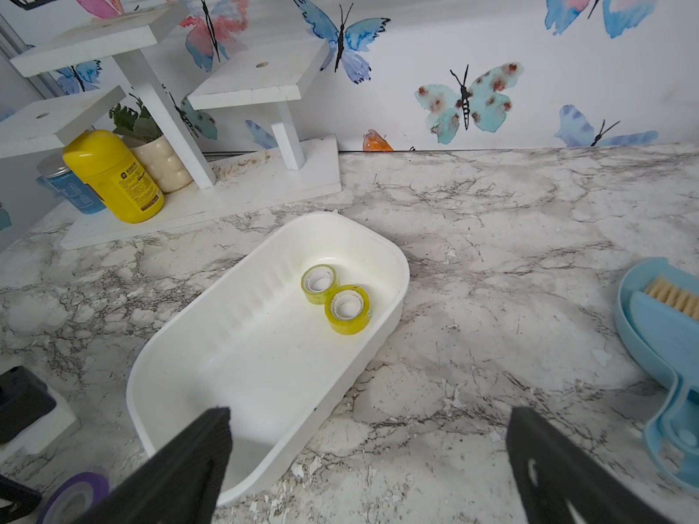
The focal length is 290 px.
At what distance from the camera does the spot at pixel column 65, row 18 appear?
Answer:
0.517 metres
From this vantage point, how far off is the spot at pixel column 605, row 305?
Answer:
0.272 metres
What distance is the spot at pixel column 494, row 300 from the camera at?
Answer:
0.298 metres
Tell me whether the spot at pixel column 166, row 448 is closer to the camera than the spot at pixel column 588, row 366. Reply YES or NO.
Answer:
YES
Along the viewing direction, how far away is the spot at pixel column 304, row 293?
Answer:
0.323 metres
Judge whether the spot at pixel column 88, row 475 lies more than 0.53 metres away from the camera. Reply YES or NO.
Answer:
NO
